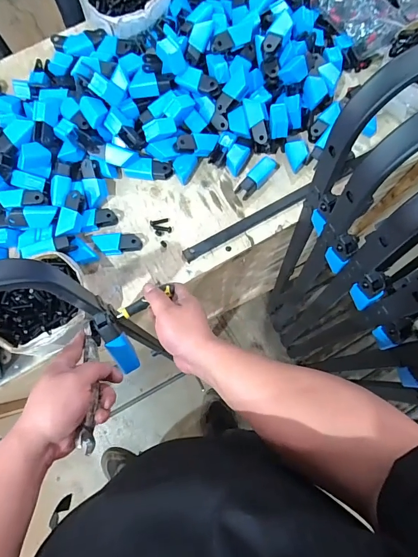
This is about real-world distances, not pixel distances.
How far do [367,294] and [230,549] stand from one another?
1.266ft

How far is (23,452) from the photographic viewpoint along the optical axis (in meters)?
0.349

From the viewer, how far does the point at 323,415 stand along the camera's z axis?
342 mm

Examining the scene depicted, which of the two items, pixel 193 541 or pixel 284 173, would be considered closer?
pixel 193 541

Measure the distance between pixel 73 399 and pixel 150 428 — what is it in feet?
3.369

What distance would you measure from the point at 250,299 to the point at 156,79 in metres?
0.859

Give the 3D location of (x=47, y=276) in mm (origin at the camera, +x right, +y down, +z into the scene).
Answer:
(-178, -2, 399)

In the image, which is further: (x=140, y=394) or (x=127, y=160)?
(x=140, y=394)

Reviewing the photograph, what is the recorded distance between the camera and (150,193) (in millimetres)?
696

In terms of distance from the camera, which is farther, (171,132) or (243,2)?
(243,2)

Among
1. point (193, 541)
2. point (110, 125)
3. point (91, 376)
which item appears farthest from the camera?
point (110, 125)

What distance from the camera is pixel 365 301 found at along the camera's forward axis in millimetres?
529

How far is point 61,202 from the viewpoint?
0.651 metres

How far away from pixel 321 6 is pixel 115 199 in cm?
58.2

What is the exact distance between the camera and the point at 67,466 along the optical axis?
1.312m

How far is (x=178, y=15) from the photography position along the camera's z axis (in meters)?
0.728

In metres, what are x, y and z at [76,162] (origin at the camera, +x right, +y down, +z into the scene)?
(-0.246, -0.215, 0.670)

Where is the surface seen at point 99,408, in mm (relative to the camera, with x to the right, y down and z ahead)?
(-126, 151, 418)

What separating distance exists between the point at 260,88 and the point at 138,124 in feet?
0.781

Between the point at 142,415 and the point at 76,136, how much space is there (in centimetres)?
102.1

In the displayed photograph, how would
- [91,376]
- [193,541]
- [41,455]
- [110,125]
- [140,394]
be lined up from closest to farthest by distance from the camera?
[193,541] < [41,455] < [91,376] < [110,125] < [140,394]

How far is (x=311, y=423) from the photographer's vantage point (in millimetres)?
347

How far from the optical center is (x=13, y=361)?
2.086ft
